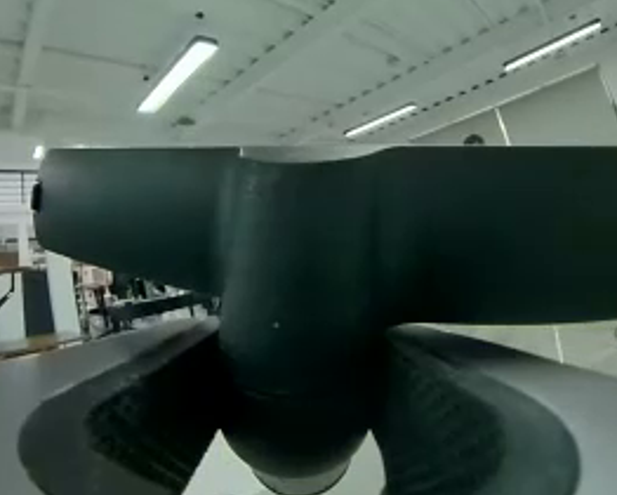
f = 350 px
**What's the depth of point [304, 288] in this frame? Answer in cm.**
about 9.8 centimetres

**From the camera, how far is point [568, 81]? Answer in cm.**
about 364.2 centimetres

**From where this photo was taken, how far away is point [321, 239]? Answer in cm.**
about 9.6 centimetres

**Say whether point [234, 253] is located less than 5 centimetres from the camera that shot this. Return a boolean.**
false

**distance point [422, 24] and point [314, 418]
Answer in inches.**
about 133.4 inches

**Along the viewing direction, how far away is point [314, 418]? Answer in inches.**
about 4.2 inches

